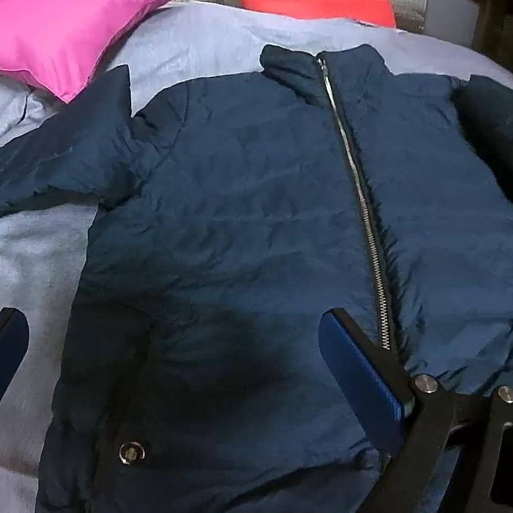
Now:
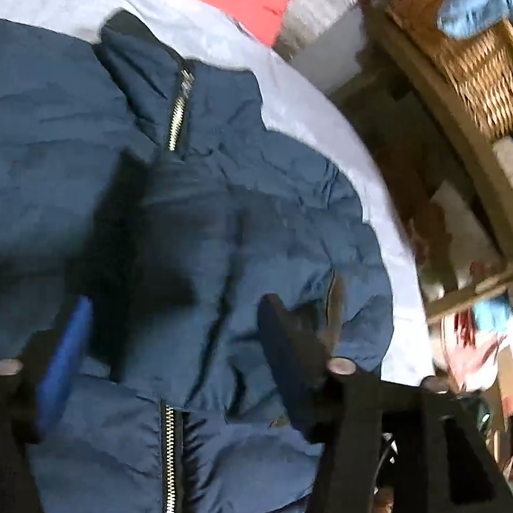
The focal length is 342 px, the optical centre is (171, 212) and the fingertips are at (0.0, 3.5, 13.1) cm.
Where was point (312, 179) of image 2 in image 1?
[440, 93]
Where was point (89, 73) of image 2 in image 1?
[265, 85]
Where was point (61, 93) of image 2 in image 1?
[254, 100]
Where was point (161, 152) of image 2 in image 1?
[327, 111]
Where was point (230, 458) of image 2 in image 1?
[419, 268]
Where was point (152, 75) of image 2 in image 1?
[300, 69]
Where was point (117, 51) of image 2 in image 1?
[274, 66]
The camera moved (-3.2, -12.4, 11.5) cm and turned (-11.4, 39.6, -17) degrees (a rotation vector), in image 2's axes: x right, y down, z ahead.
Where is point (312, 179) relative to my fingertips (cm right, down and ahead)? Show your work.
In image 1: (440, 93)
Lens distortion: too large to triangulate
Depth by eye ≈ 33.2 cm
Right of the camera ≈ 14.6 cm
Down from the camera ≈ -3.4 cm
From the fingertips = (right, down, depth) − fingertips = (14.6, -3.4, 33.2) − (0.0, 3.5, 13.1) = (14.6, -6.9, 20.1) cm
Between the fingers? no
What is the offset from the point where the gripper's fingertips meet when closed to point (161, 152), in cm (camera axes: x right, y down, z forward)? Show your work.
In image 1: (327, 111)
Lens distortion: large, but it mostly cancels out here
With the camera's turn undone = (327, 111) rotated by (11.4, -39.6, 17) degrees = (117, 58)
Shift in y = 58 − 152 = -94 px
Pixels from centre = 58 − 212 = -154 px
Depth = (focal length × move down − pixels from centre × move ahead) ÷ shift = (342 × (-12.4) − (-154) × 11.5) ÷ (-94) = (-4240.8 − (-1771)) ÷ (-94) = -2469.8 ÷ (-94) = 26.3 cm
Right of the camera = (x − centre x) × depth ÷ focal length = (161 − 171) × 26.3 ÷ 342 = -0.8 cm
Down from the camera = (y − centre y) × depth ÷ focal length = (152 − 212) × 26.3 ÷ 342 = -4.6 cm
From the fingertips = (right, down, depth) − fingertips = (-0.8, -4.6, 26.3) − (0.0, 3.5, 13.1) = (-0.8, -8.1, 13.2) cm
Between the fingers? no
